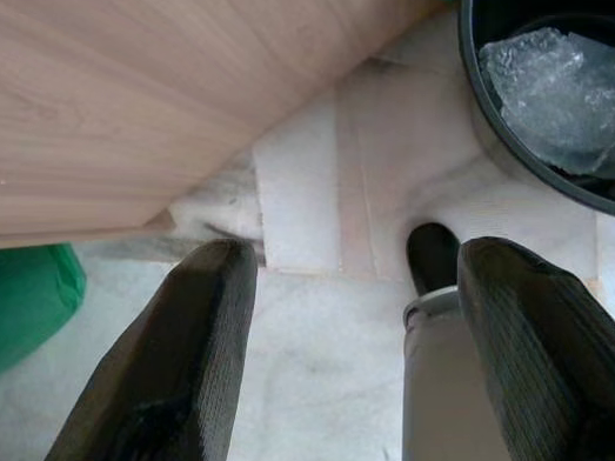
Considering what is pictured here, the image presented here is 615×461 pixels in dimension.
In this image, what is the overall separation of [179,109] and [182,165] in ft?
0.45

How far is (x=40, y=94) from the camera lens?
0.27 metres

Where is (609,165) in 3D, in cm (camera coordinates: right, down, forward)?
(33.3, -7.2, 50.8)

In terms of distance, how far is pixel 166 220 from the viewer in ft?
2.33

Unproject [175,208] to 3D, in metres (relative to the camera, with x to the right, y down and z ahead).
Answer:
(-0.200, -0.034, 0.727)

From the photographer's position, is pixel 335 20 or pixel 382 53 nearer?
pixel 335 20

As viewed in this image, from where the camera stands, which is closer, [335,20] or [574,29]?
[335,20]

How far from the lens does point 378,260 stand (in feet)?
2.14

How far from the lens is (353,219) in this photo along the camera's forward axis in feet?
2.16

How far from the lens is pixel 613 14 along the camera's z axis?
19.17 inches

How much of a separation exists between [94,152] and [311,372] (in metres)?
0.45

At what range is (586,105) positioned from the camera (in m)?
0.50

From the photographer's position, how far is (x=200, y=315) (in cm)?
6.8

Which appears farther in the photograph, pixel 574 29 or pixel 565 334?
pixel 574 29

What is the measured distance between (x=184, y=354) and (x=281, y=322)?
646mm

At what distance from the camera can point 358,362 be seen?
2.204 ft

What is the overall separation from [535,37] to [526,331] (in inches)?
20.16

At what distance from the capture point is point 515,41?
1.566 ft

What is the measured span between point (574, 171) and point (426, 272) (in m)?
0.20

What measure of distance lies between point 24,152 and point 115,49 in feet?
0.34

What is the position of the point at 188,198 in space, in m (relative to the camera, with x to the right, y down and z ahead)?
(-0.179, -0.049, 0.720)

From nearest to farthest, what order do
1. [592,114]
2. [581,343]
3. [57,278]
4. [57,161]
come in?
[581,343] → [57,161] → [592,114] → [57,278]

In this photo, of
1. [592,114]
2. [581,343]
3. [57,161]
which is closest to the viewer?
[581,343]
